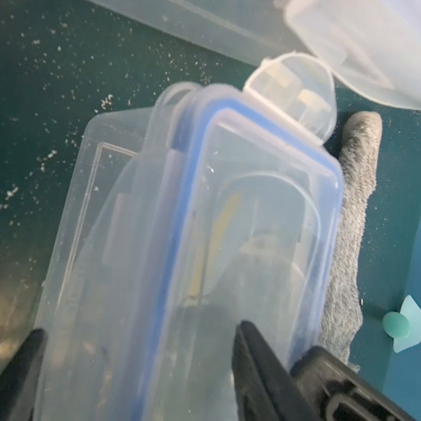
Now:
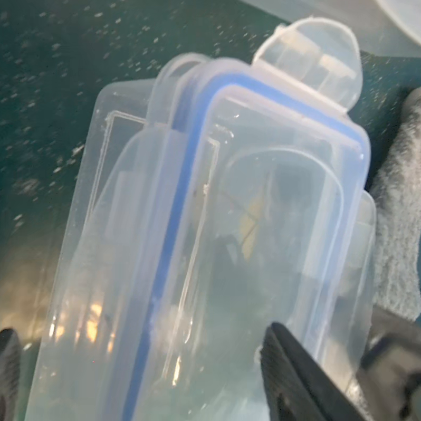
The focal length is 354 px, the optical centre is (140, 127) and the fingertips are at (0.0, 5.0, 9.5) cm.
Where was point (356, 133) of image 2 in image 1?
[331, 163]
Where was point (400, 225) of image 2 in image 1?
[342, 244]
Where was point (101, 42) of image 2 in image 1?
[39, 73]
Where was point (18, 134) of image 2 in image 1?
out of view
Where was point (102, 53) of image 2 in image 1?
[41, 84]
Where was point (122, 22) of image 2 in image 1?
[63, 51]
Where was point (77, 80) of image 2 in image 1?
[10, 116]
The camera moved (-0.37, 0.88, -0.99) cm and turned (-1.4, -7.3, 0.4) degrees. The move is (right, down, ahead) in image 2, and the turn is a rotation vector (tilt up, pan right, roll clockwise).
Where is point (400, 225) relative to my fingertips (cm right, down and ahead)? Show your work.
In image 1: (342, 244)
Lens distortion: small, but non-square pixels can throw off triangulation
Depth by eye ~ 25.9 cm
Right of the camera ~ 19.1 cm
Down from the camera ~ 6.6 cm
Offset = (right, down, depth) - fingertips = (19.1, 6.6, 25.9) - (0.0, 5.0, 9.5) = (19.1, 1.6, 16.4) cm
Is that point where the fingertips would close? no
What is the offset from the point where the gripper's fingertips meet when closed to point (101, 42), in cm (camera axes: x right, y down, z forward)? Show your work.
In image 1: (39, 73)
Lens distortion: small, but non-square pixels can throw off triangulation
Depth by eye ~ 11.9 cm
Right of the camera ~ -1.3 cm
Down from the camera ~ -2.7 cm
Offset = (right, down, depth) - fingertips = (-1.3, -2.7, 11.9) - (0.0, 5.0, 9.5) = (-1.3, -7.7, 2.4) cm
Is that point where the fingertips would close? no
